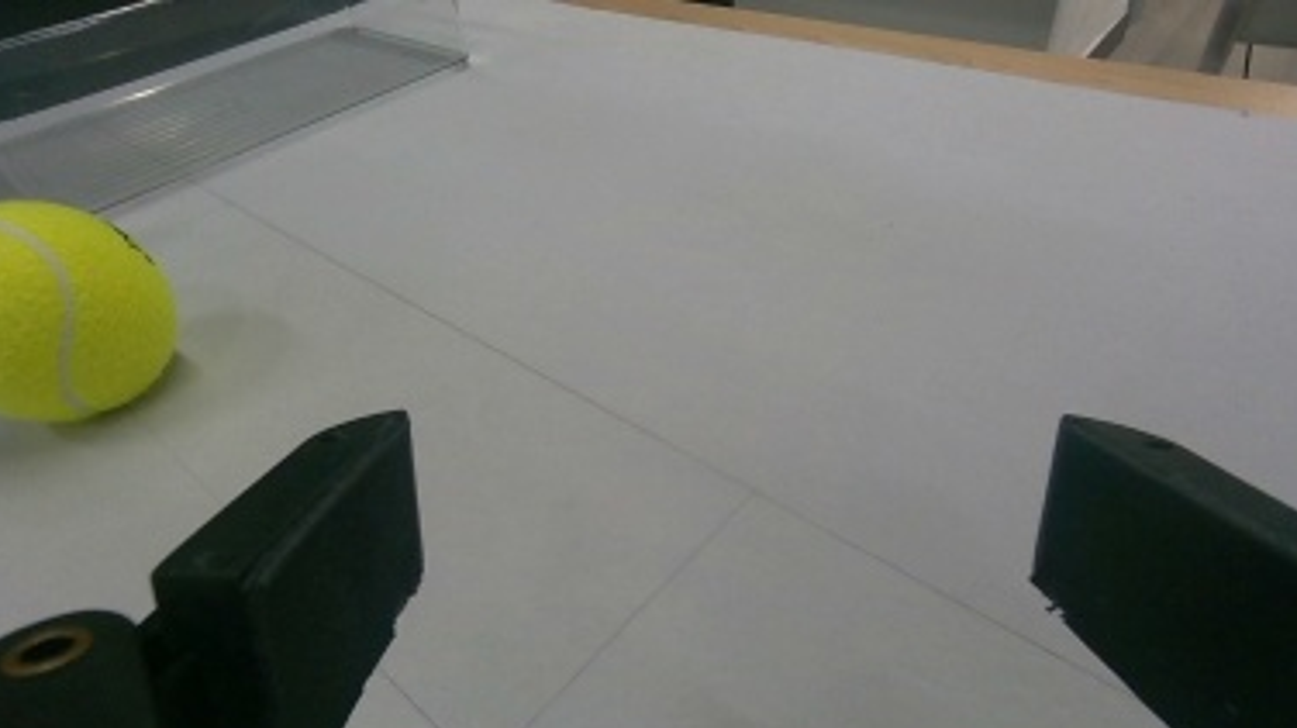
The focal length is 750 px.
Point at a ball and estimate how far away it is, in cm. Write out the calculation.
Pixel: (39, 312)
Opposite edges: (51, 205), (51, 422)
Apparent size = 422 − 205 = 217 px
True size ≈ 6.4 cm
Distance = focal length × true size / apparent size = 750 × 6.4 / 217 = 22.1 cm
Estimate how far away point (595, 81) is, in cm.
42.3
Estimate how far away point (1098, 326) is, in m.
0.234
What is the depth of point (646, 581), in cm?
18.0
